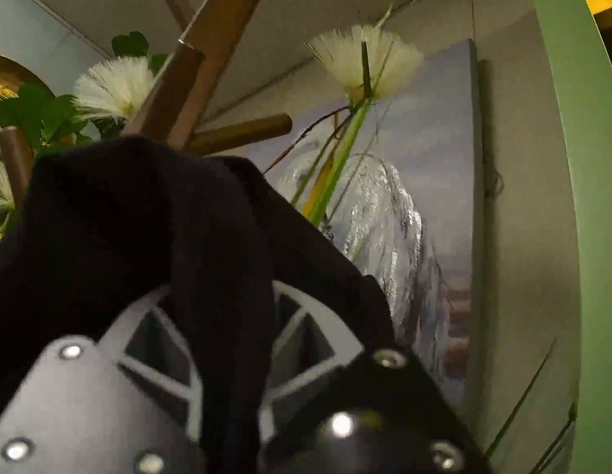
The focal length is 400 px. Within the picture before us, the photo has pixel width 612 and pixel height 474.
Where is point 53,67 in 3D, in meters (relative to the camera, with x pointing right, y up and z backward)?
(-1.071, 0.709, -1.428)

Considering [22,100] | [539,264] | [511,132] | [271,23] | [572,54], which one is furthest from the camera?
[271,23]

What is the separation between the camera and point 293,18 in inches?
50.40

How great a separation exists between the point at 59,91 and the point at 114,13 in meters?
0.416

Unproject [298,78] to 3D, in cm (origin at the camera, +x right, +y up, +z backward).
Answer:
(-1.2, 57.8, -141.1)

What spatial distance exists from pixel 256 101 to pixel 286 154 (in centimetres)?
59.3

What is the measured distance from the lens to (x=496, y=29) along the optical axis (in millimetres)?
853

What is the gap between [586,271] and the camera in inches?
10.01

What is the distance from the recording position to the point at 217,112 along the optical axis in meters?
1.785

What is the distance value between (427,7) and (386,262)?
828 mm

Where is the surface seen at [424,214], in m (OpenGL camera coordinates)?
(0.201, 0.036, -0.697)

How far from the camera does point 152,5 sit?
4.322 feet

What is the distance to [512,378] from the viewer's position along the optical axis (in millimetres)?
534

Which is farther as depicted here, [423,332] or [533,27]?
[533,27]

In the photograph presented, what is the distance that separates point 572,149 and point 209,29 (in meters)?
0.372

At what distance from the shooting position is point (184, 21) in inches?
16.93

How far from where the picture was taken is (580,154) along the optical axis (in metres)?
0.289

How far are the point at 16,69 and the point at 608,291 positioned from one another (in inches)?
69.37

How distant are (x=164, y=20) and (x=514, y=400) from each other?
5.176 ft

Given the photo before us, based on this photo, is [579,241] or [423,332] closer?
[579,241]

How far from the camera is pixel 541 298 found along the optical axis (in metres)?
0.561

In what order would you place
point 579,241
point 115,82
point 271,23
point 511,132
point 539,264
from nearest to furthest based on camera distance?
1. point 579,241
2. point 115,82
3. point 539,264
4. point 511,132
5. point 271,23
